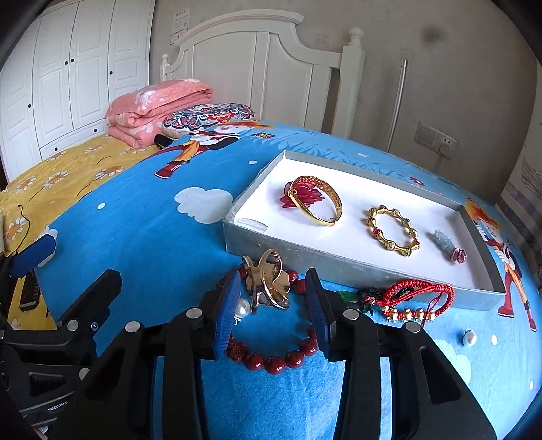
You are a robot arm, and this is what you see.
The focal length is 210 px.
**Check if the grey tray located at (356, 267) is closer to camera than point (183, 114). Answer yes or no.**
yes

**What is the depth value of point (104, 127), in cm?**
116.9cm

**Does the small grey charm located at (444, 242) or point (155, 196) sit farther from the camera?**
point (155, 196)

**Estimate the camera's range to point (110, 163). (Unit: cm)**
68.6cm

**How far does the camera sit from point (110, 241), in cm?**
16.3cm

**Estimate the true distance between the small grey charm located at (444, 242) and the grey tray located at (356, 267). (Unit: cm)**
15.0cm

